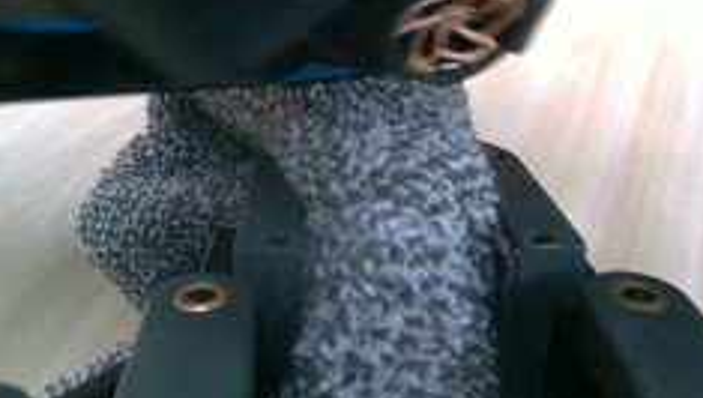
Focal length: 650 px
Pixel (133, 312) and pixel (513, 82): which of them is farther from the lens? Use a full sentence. Of pixel (133, 312) and pixel (513, 82), the more distant from the viewpoint is pixel (513, 82).
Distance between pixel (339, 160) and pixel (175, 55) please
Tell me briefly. Straight-line distance, pixel (339, 160) to pixel (175, 55): 0.025 m.
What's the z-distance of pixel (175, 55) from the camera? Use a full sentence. From where the picture was taken, pixel (175, 55) is about 0.058 m away.
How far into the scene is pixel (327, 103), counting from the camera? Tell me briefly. The camera's distance to pixel (327, 103) comes out to 0.080 m.
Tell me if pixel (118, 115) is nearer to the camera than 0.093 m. No
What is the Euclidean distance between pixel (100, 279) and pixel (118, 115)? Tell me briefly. The 3D distance between pixel (100, 279) and pixel (118, 115) comes to 0.048 m.
